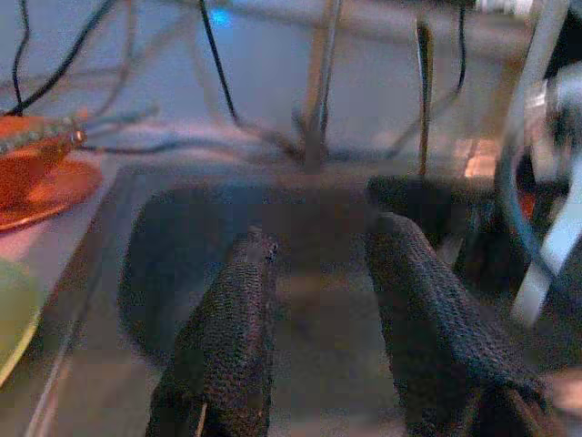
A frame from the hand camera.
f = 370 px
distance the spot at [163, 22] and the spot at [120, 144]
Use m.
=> About 0.165 m, straight-line.
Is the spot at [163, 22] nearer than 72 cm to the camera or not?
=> Yes
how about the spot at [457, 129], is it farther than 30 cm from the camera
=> Yes
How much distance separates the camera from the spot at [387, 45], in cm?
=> Somewhere near 52.3 cm.
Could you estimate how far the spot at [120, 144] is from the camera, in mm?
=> Depth: 491 mm.
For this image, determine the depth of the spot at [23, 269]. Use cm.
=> 21.5 cm from the camera.
